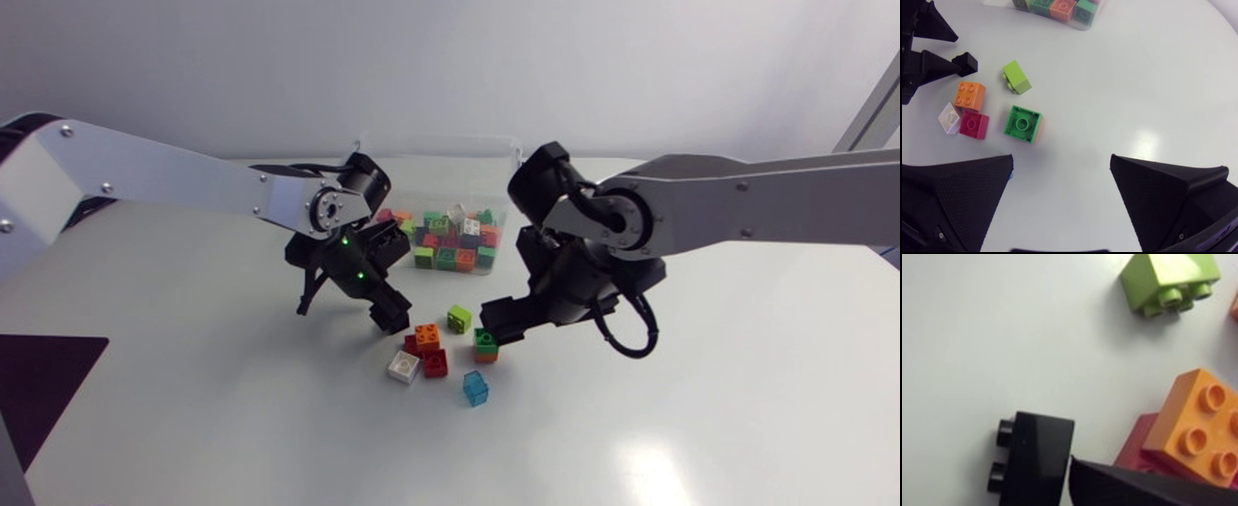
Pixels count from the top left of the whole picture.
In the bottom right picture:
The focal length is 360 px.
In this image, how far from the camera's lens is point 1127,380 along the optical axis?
15.3 centimetres

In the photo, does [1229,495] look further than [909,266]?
No

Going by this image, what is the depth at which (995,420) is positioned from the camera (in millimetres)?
140

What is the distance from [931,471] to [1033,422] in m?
0.056

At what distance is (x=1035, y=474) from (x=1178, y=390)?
60 mm

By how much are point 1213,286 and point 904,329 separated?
149mm

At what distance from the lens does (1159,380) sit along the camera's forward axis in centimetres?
15.6

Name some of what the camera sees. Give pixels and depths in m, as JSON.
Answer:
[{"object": "black brick", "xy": [1031, 460], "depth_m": 0.104}]

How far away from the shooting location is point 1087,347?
0.497 feet

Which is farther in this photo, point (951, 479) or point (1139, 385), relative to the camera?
point (1139, 385)

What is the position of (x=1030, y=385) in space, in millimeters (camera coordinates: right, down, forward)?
(-16, 2, 145)

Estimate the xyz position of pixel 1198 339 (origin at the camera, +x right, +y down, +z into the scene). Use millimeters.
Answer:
(62, -18, 163)

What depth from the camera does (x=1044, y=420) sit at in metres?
0.107

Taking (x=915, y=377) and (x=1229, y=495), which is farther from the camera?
(x=915, y=377)

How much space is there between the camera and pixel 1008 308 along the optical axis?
0.483ft

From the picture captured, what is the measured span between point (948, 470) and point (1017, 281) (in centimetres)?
8.4

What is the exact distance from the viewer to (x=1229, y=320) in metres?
0.169

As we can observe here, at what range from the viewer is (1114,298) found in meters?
0.157
